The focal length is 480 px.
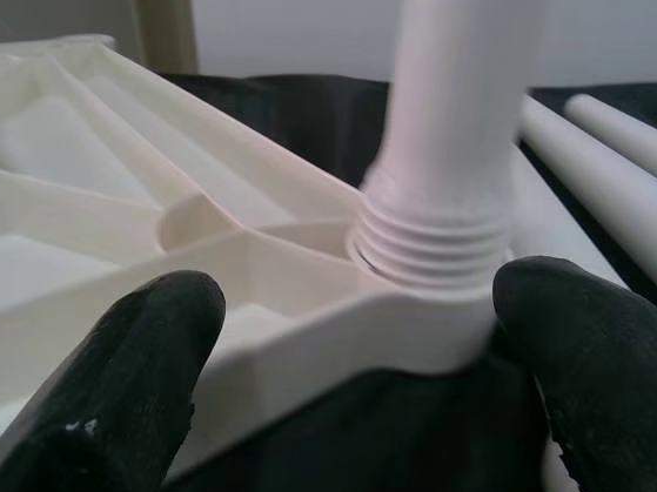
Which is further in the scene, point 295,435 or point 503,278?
point 295,435

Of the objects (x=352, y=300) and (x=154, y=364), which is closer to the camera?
(x=154, y=364)

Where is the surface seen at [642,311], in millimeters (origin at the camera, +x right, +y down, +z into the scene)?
(47, 10, 72)

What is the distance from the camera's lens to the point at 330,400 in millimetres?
153

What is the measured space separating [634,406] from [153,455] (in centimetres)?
6.6

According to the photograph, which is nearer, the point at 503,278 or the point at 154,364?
the point at 154,364

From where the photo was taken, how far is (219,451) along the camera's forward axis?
13.8cm

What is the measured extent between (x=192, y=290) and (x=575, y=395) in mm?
65

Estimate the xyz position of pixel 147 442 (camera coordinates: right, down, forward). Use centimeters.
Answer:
(-2.5, 2.7, 6.5)

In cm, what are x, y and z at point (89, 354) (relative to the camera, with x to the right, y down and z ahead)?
(-3.3, 1.5, 6.5)

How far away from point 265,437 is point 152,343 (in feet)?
0.280

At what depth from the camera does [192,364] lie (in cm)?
7.9

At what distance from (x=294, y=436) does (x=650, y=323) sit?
0.105 m

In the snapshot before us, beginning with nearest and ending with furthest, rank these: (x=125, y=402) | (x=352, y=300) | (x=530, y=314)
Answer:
(x=125, y=402), (x=530, y=314), (x=352, y=300)

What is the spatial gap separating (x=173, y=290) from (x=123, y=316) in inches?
0.45

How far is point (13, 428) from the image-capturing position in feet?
0.192

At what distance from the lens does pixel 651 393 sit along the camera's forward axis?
0.062 metres

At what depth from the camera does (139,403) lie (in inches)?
2.53

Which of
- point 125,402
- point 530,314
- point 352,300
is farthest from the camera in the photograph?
point 352,300

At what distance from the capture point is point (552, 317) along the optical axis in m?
0.080

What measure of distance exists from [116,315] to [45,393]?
0.051ft

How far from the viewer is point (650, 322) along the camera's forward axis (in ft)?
0.229

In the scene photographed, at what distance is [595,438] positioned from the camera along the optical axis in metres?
0.068
